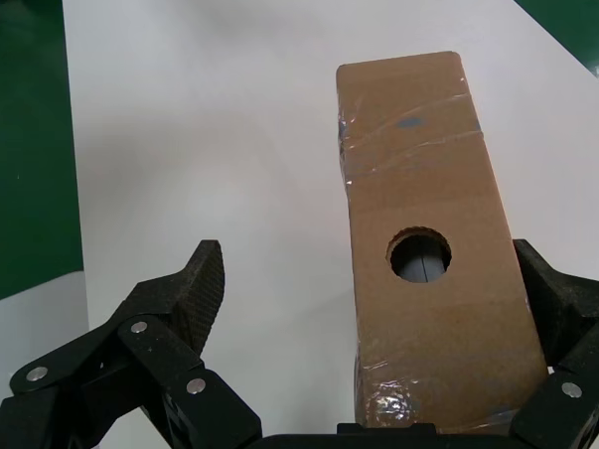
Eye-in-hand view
depth of pixel (347, 364) = 36 cm.
pixel (186, 182) camera range = 49 cm.
depth of pixel (262, 325) = 40 cm.
direct distance pixel (85, 80)–pixel (186, 182) = 25 cm.
pixel (491, 107) z distance from camera = 44 cm.
pixel (85, 80) vs pixel (41, 213) farther = Pixel (41, 213).
